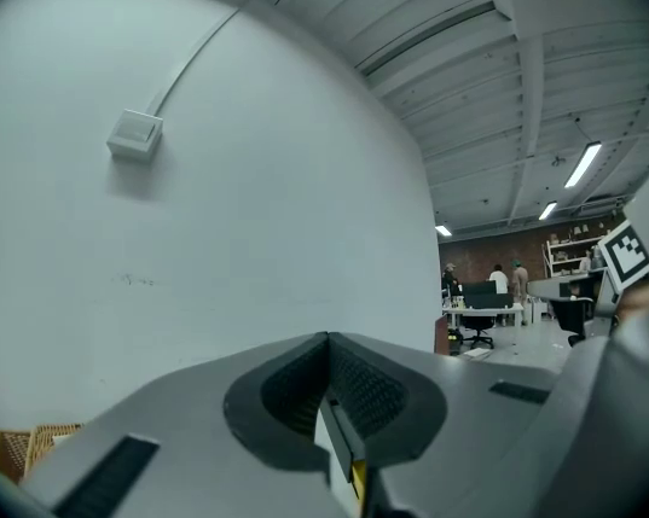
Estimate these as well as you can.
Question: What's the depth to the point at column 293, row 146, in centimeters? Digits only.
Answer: 51.6

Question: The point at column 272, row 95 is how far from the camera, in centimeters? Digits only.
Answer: 46.9

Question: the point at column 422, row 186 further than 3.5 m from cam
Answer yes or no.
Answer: no

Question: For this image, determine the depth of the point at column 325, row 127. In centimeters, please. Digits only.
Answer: 64.2

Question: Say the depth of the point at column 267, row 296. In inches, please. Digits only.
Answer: 16.7

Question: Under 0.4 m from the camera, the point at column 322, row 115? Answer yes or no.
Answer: no

